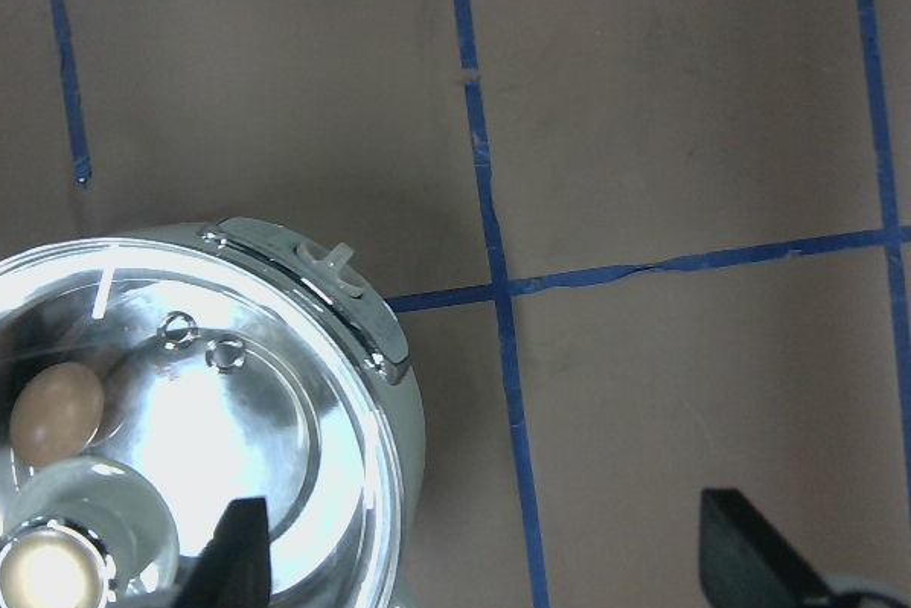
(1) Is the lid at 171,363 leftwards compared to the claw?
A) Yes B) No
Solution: A)
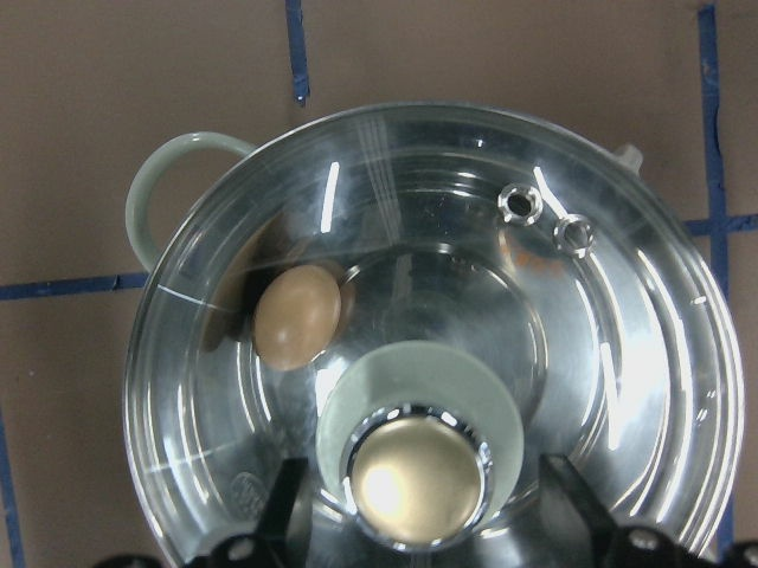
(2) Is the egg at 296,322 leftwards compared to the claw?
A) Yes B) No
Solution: A)
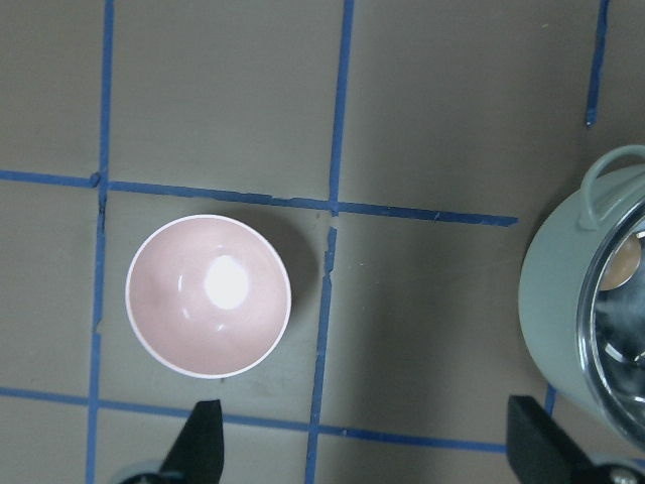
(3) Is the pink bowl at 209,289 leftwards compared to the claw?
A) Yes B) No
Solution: A)
